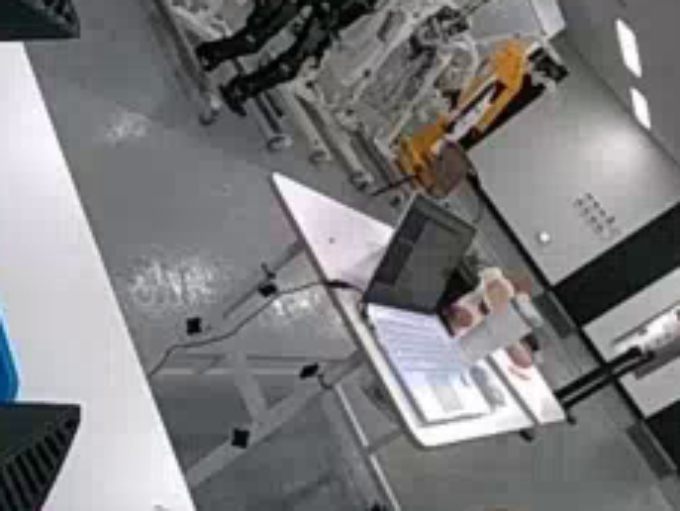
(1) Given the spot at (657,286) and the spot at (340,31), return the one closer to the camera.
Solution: The spot at (340,31) sits closer.
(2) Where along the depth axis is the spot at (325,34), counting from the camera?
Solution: I'd say 3.37 metres.
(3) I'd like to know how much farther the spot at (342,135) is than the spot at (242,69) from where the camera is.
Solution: My estimate is 1.13 metres.
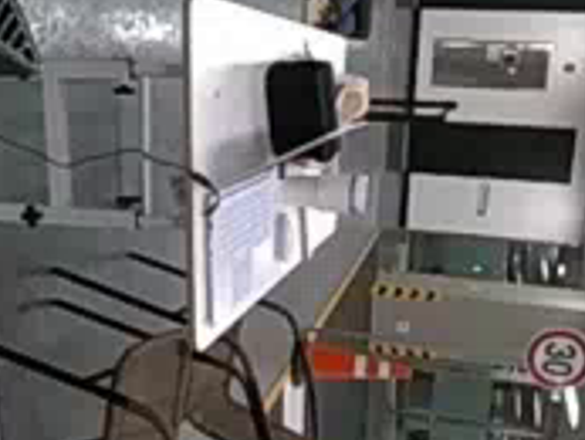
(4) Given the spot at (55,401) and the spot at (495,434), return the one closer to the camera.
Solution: The spot at (55,401) sits closer.
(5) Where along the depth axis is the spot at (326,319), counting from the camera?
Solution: I'd say 6.44 metres.
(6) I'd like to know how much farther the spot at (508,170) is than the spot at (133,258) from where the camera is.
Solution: My estimate is 7.41 metres.
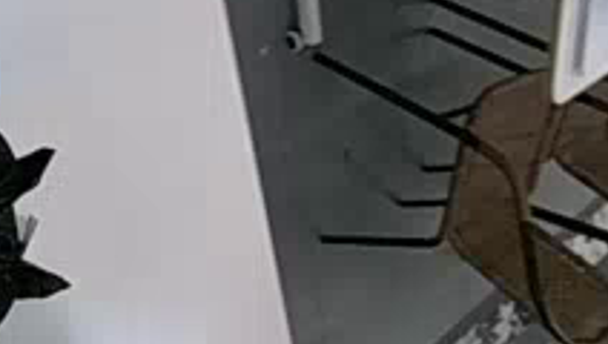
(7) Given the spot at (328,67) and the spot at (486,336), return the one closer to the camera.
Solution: The spot at (328,67) sits closer.
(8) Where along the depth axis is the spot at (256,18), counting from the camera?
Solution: I'd say 1.46 metres.
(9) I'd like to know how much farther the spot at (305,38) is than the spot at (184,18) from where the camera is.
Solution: My estimate is 1.06 metres.
